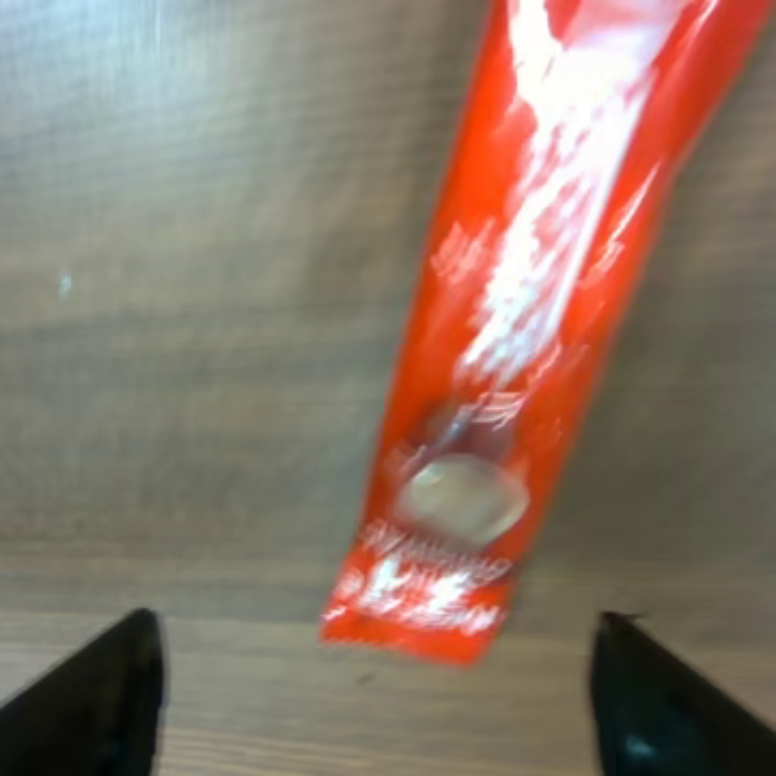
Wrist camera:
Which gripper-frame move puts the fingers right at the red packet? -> Right 25 millimeters, up 71 millimeters and forward 11 millimeters
